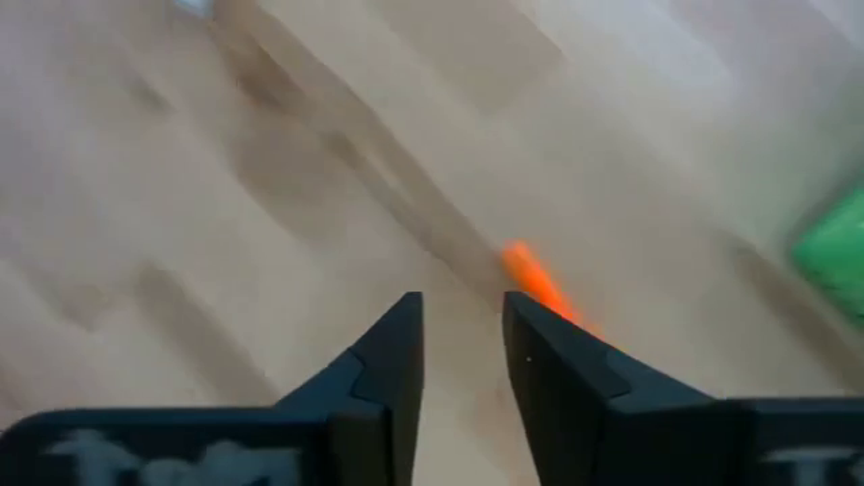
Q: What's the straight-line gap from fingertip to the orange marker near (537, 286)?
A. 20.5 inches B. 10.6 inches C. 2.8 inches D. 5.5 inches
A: C. 2.8 inches
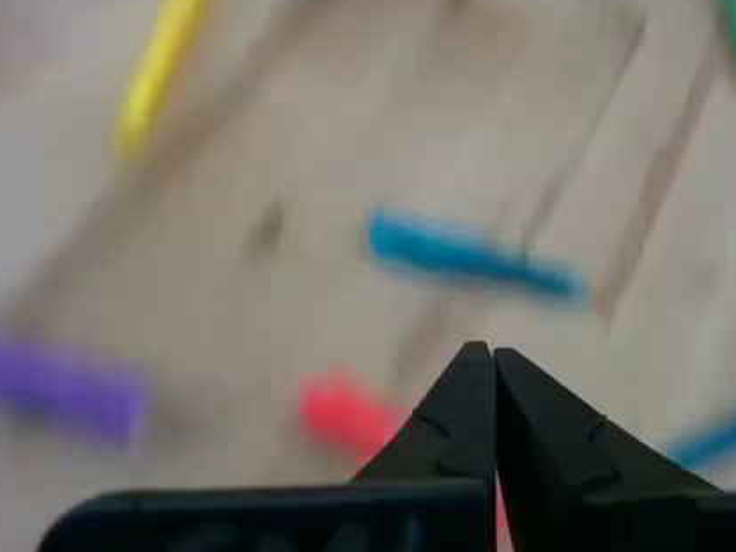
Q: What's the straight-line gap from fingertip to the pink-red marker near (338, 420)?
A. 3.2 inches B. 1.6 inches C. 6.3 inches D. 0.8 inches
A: A. 3.2 inches
